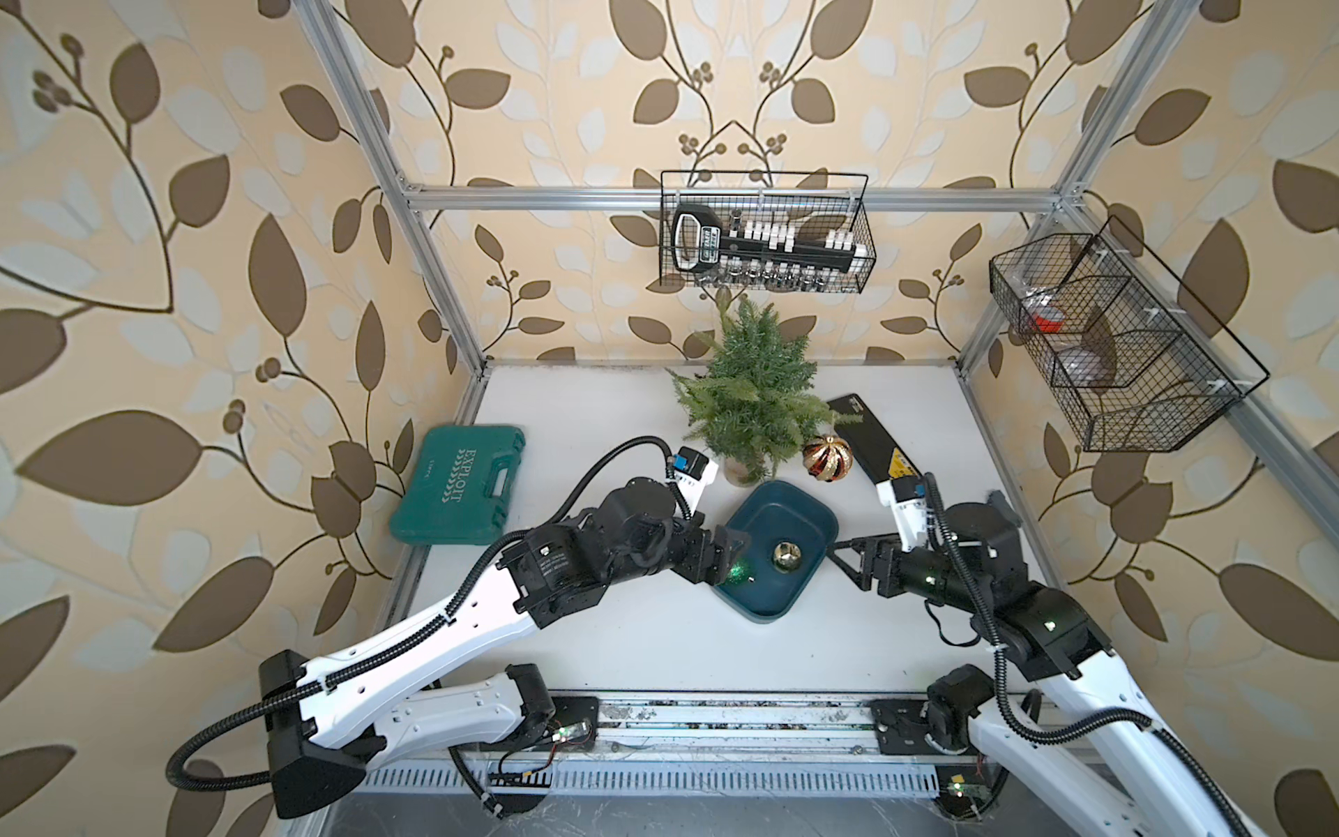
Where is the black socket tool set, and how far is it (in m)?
(705, 240), 0.859 m
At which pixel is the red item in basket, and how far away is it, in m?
(1042, 325), 0.833 m
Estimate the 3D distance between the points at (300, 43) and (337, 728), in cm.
89.9
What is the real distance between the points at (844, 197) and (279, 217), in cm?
86.7
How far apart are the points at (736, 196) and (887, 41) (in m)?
0.310
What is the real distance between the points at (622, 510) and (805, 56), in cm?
74.2
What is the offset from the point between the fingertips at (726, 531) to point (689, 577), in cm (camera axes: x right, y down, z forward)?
-4.9, 3.3, -9.1
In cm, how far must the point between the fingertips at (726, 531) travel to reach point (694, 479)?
12.5
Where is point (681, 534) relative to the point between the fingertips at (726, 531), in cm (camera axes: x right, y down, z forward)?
-5.7, -2.2, -11.4
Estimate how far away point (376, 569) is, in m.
0.899
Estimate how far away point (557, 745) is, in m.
0.728
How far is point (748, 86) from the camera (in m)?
0.813
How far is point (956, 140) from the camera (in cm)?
87.1
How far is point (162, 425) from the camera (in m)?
0.545
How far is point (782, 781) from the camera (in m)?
0.715
